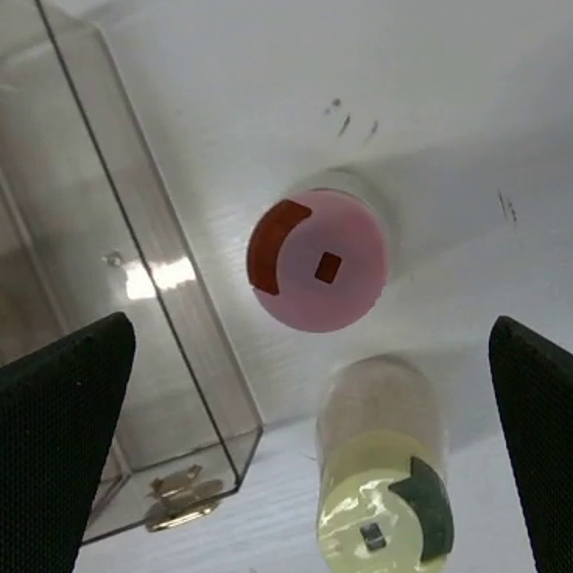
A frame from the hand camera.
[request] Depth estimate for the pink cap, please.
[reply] Approx. 0.199 meters
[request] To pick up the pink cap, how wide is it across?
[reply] Approx. 0.045 meters
